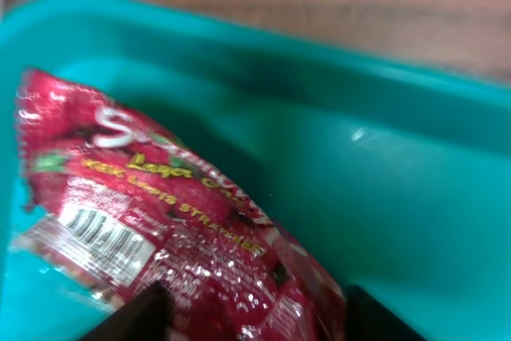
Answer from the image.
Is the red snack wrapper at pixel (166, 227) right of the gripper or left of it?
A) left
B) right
A
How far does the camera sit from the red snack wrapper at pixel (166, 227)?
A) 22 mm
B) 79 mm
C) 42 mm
B
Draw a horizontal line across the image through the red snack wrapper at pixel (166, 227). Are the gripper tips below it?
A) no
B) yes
B
